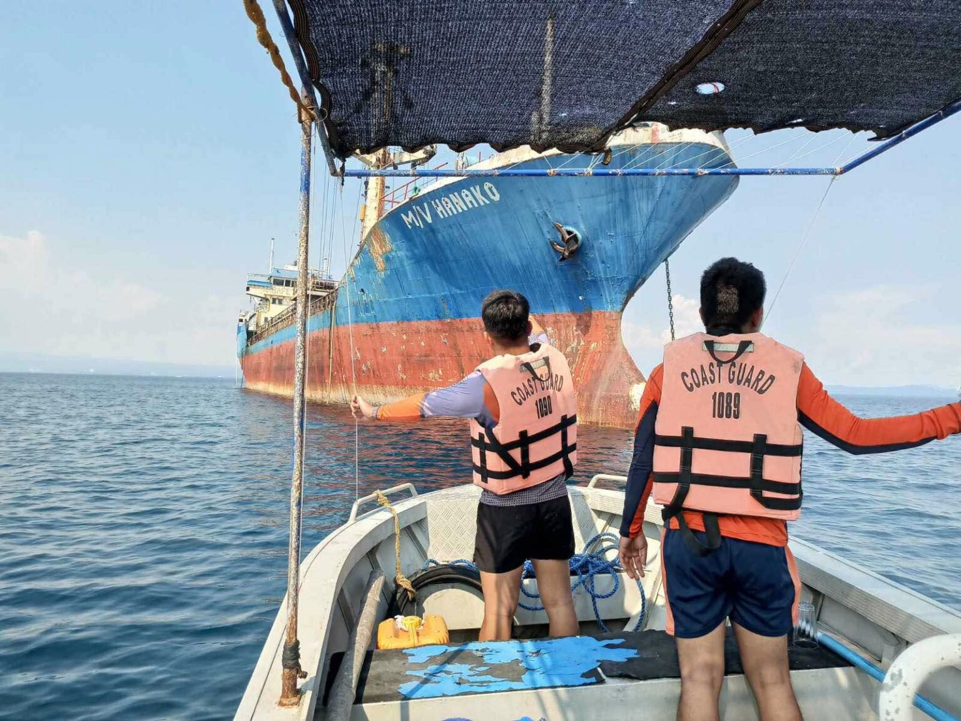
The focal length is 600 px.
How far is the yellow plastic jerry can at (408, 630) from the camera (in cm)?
272.3
